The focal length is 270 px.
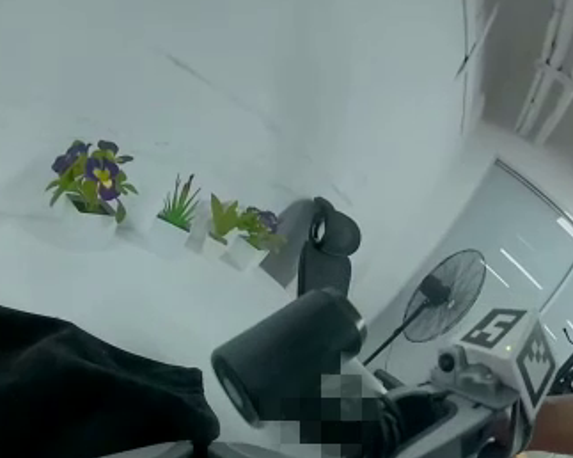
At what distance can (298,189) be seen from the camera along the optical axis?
0.87 meters

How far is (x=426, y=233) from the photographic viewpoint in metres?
2.42

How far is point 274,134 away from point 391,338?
6.759 ft

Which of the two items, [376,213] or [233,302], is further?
[376,213]

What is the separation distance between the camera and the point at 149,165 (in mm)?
457

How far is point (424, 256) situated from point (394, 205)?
106.8 centimetres

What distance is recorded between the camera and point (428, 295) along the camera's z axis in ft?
6.57

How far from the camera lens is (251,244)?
24.67 inches

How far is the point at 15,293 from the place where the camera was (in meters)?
0.18

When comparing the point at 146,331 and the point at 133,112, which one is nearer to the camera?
the point at 146,331

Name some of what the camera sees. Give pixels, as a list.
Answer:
- pale wall [164, 0]

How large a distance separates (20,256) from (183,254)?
0.32 m

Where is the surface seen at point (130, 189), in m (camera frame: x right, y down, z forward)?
(-0.209, -0.066, 0.340)

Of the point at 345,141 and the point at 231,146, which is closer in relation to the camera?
the point at 231,146

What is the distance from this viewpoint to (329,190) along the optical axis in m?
1.03

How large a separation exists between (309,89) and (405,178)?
3.734ft

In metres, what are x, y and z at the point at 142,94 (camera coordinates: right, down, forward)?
(-0.208, -0.227, 0.388)

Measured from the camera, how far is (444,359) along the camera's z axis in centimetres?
23.5
